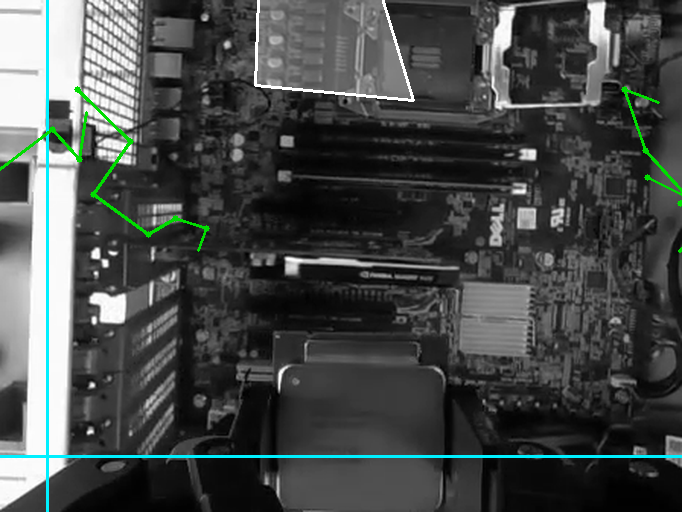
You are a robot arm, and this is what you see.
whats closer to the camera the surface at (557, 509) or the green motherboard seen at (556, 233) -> The surface at (557, 509)
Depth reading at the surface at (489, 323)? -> 37.6cm
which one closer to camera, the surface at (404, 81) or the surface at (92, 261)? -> The surface at (92, 261)
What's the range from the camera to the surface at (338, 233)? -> 37.4cm
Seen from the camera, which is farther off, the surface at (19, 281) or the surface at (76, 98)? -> The surface at (19, 281)
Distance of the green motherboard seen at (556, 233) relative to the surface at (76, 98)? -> 28.6cm
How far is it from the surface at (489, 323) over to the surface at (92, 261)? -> 23.5cm
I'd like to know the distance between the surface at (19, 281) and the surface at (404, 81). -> 28.2cm
